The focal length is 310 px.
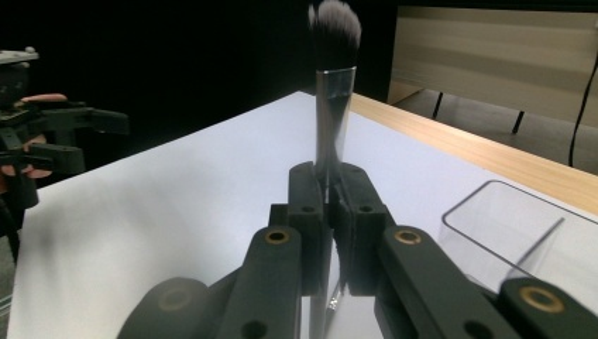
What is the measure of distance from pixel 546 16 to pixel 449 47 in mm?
375

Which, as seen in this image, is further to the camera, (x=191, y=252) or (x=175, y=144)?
(x=175, y=144)

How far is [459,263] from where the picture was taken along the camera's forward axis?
0.186 meters

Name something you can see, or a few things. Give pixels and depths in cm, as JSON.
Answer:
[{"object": "brush", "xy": [332, 106], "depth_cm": 8.9}]

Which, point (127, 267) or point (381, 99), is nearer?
point (127, 267)

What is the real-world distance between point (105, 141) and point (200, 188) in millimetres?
456

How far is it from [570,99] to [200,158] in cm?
136.6

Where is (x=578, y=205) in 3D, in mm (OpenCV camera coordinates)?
(308, 40, 334)

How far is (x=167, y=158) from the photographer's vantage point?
1.599 ft

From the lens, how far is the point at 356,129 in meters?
0.485

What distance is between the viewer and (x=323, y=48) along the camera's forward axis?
8.1cm

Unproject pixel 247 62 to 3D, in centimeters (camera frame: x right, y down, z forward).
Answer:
(-14.7, -30.5, 88.1)

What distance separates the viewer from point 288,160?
438 millimetres

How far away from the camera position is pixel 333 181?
0.099 m

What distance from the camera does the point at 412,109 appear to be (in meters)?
1.927

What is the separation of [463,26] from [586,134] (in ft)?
2.723

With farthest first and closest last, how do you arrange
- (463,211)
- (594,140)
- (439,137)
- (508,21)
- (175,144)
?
(594,140)
(508,21)
(175,144)
(439,137)
(463,211)

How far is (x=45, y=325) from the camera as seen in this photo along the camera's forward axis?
27.2 centimetres
